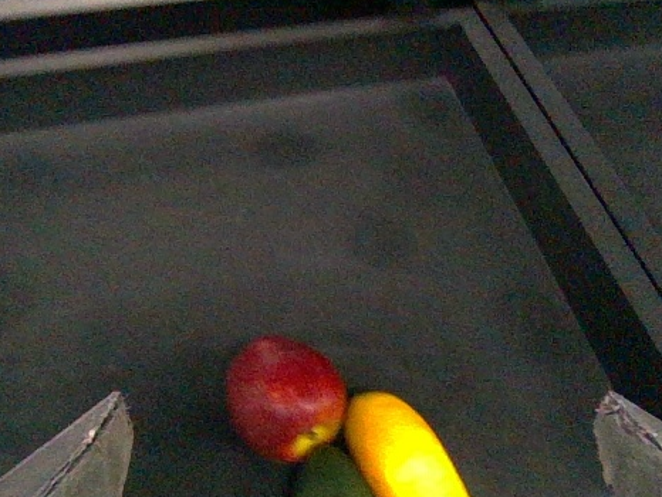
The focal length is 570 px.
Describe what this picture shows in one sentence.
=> A dim, grainy view of a dark surface with raised edges, holding a red fruit, a bright yellow-orange item and a dark green item, with gripper fingertips at the lower left and right.
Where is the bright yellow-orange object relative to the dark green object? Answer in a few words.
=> Next to it, on the right
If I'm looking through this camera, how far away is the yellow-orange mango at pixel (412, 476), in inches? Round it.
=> About 14 in.
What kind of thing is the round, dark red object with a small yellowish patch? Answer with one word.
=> Fruit
